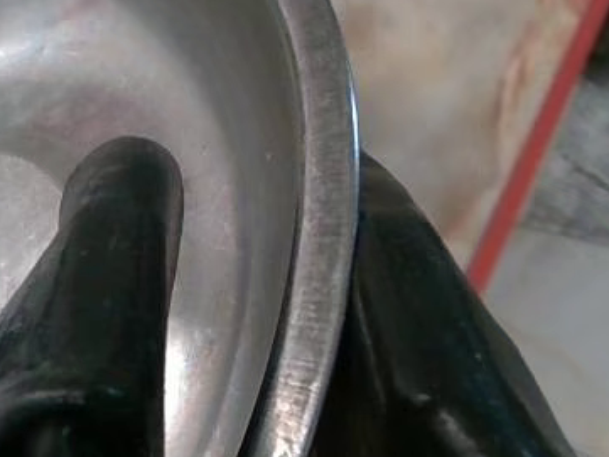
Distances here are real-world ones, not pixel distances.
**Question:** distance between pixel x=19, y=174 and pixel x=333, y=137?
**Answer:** ~93 mm

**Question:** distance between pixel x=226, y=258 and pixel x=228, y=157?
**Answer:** ~20 mm

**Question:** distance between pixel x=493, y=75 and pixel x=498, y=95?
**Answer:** ~5 mm

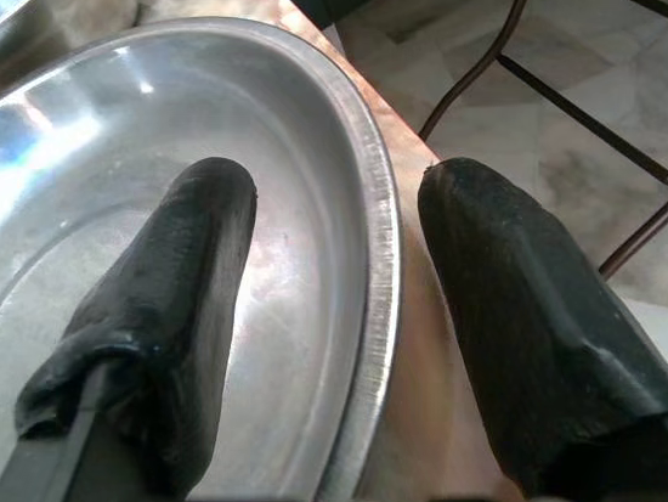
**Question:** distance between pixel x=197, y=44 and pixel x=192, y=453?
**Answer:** ~127 mm

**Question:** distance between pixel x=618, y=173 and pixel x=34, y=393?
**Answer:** ~961 mm

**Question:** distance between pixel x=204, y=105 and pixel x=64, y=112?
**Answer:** ~56 mm

